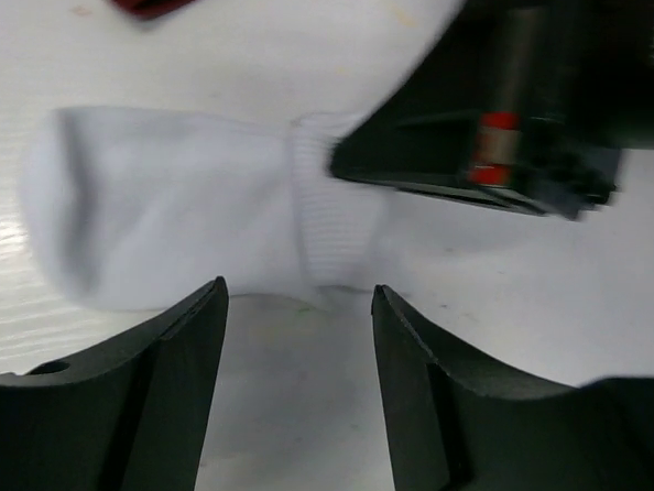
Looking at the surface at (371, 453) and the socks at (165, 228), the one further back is the surface at (371, 453).
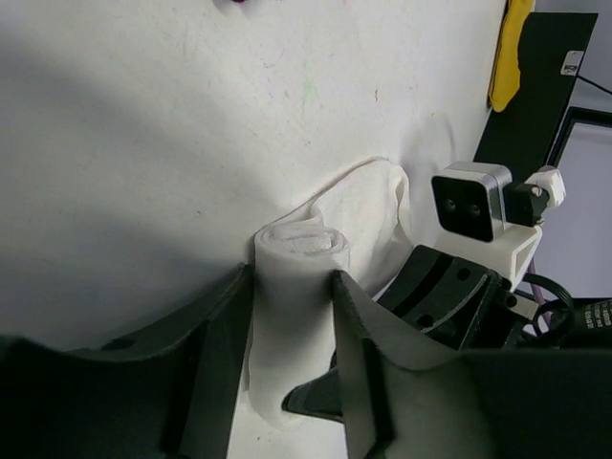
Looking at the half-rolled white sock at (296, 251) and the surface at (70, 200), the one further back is the half-rolled white sock at (296, 251).
